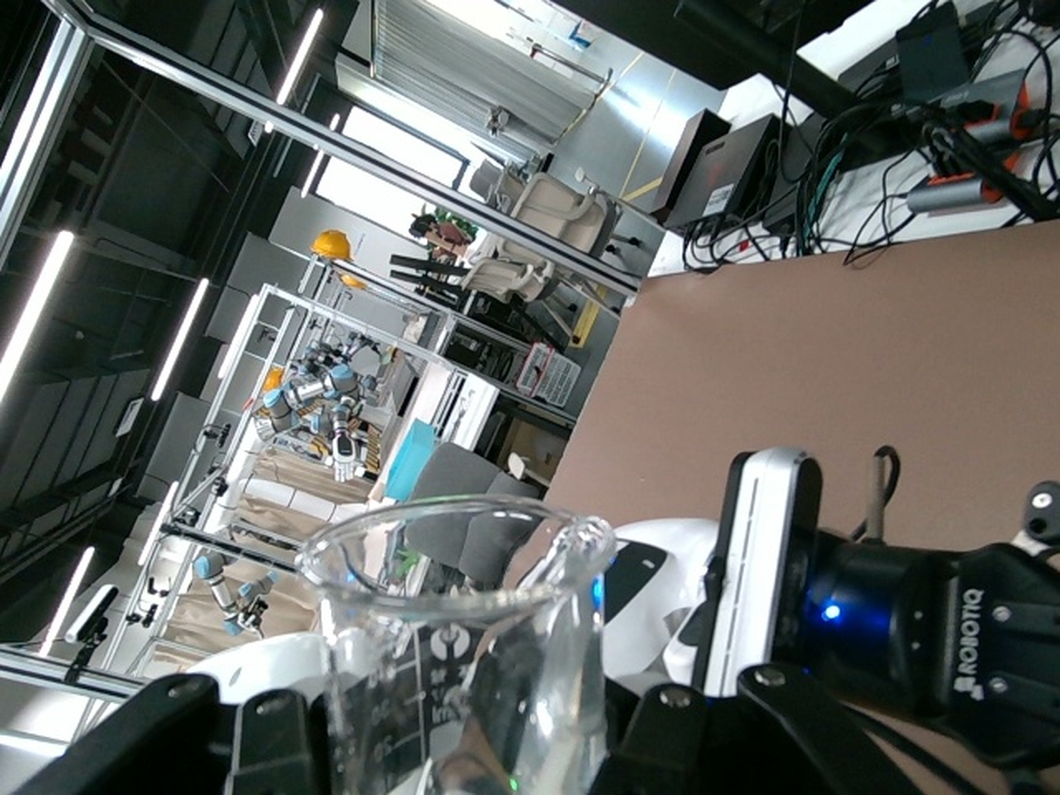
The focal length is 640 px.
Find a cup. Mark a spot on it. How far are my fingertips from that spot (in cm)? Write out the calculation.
Where the fingertips would meet: at (491, 633), depth ≈ 16.4 cm
Cup: at (461, 605), depth ≈ 8.8 cm
Forward = object depth - fingertip depth = 8.8 - 16.4 = -7.6 cm
Right of the fingertips ≈ 0.1 cm
Down from the fingertips ≈ -3.2 cm
Total distance = sqrt(forward^2 + right^2 + down^2) = sqrt((-7.6)^2 + 0.1^2 + (-3.2)^2) = 8.2 cm
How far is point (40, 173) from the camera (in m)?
1.14
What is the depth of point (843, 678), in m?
0.25
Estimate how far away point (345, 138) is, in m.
1.22
